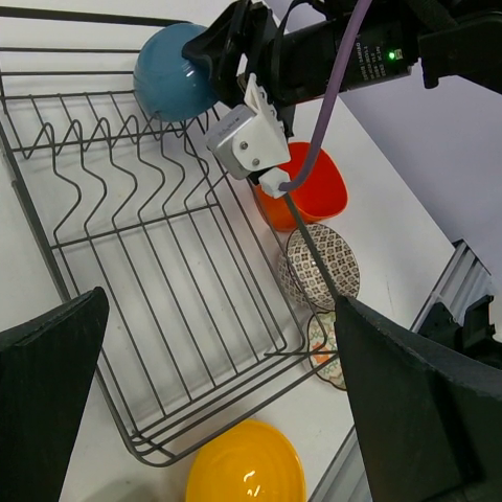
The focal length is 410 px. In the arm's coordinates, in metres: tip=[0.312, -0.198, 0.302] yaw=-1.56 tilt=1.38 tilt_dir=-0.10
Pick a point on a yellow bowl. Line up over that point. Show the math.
Yellow bowl: pixel (250, 462)
Where the gripper would land: (82, 395)
Offset right in the picture: about 0.167 m
Offset up in the picture: about -0.053 m
Picture right, in the arm's axes = (cos(yaw), sin(yaw)) = (cos(-1.56), sin(-1.56)) = (0.011, -1.000)
Picture up, in the arm's axes = (-sin(yaw), cos(yaw)) = (1.000, 0.011)
Move = offset right * picture right + offset up * picture up = 0.167 * (0.011, -1.000) + (-0.053) * (1.000, 0.011) = (-0.051, -0.168) m
New position = tip + move = (0.312, -0.198) + (-0.051, -0.168) = (0.261, -0.366) m
Length of the move = sqrt((-0.051)^2 + (-0.168)^2) = 0.176 m
Lined up before the move (within 0.02 m)? 0.176 >= 0.02, so no
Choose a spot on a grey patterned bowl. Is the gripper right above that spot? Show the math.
Grey patterned bowl: pixel (296, 264)
Where the gripper would land: (82, 395)
Offset right in the picture: about 0.224 m
Offset up in the picture: about 0.172 m
Picture right, in the arm's axes = (cos(yaw), sin(yaw)) = (cos(-1.56), sin(-1.56)) = (0.011, -1.000)
Picture up, in the arm's axes = (-sin(yaw), cos(yaw)) = (1.000, 0.011)
Move = offset right * picture right + offset up * picture up = 0.224 * (0.011, -1.000) + 0.172 * (1.000, 0.011) = (0.174, -0.222) m
New position = tip + move = (0.312, -0.198) + (0.174, -0.222) = (0.486, -0.420) m
Length of the move = sqrt(0.174^2 + (-0.222)^2) = 0.282 m
Lined up (within 0.02 m)? 0.282 >= 0.02, so no
